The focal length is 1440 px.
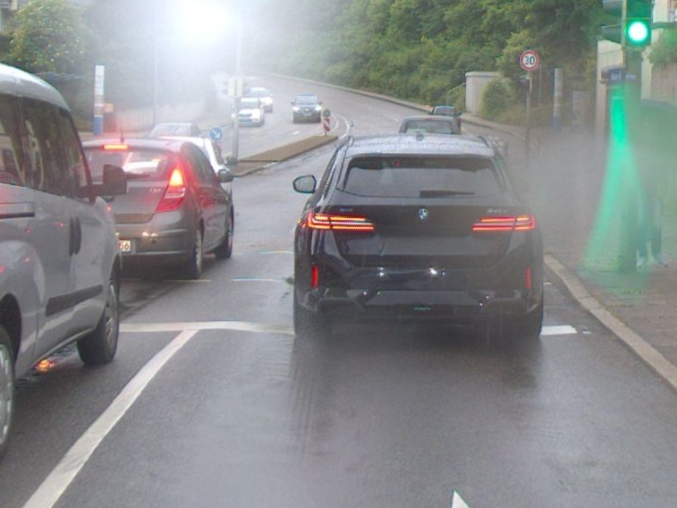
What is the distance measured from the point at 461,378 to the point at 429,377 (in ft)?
0.67

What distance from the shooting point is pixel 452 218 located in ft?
31.8

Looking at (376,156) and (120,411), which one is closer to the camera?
(120,411)

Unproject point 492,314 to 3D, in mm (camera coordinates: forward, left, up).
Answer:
(9714, -1033, -389)

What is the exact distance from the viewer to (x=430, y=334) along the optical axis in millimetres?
9710

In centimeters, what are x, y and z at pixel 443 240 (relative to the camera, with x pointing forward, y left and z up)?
(975, -71, 9)

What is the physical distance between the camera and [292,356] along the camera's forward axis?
977 cm

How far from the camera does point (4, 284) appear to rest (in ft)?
20.9

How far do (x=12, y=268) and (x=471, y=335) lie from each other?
12.9 ft

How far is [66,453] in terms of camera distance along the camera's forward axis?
684 centimetres

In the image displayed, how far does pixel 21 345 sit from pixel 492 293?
3.70m

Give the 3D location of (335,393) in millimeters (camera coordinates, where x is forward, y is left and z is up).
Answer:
(9529, 12, -858)

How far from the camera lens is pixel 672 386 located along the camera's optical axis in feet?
29.3

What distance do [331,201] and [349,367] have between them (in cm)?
106

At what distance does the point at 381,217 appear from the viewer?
31.9 feet

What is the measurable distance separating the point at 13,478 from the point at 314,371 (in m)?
3.50

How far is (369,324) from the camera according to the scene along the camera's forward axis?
970cm

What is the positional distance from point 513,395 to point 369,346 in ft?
3.34

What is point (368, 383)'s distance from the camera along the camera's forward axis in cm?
972
